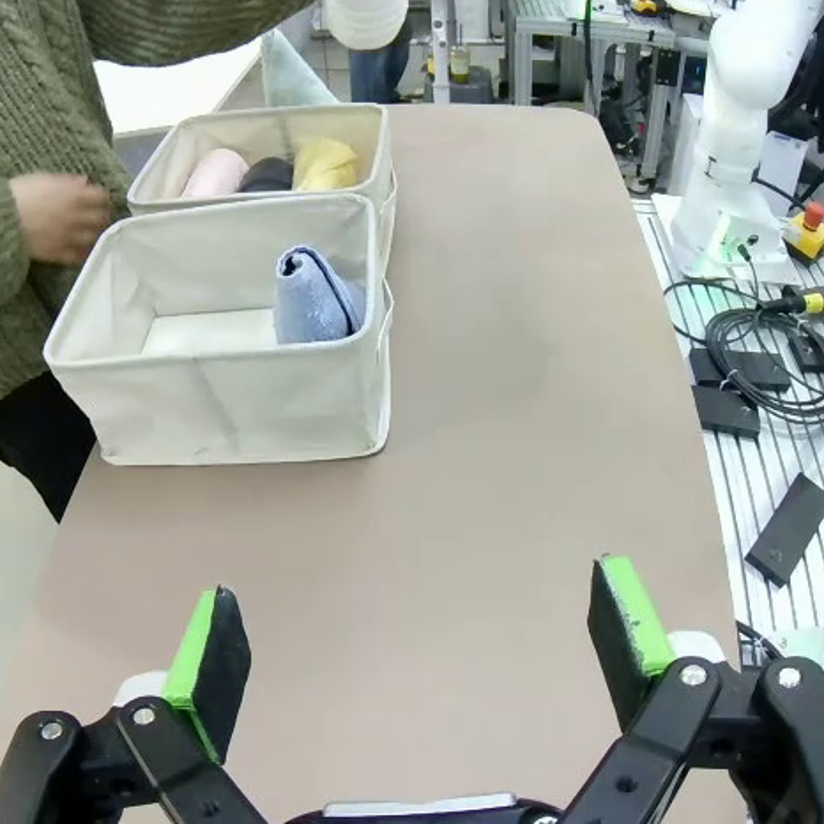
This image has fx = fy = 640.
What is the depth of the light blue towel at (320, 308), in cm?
49.7
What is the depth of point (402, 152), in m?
0.932
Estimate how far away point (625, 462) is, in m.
0.546
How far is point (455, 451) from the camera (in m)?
0.574
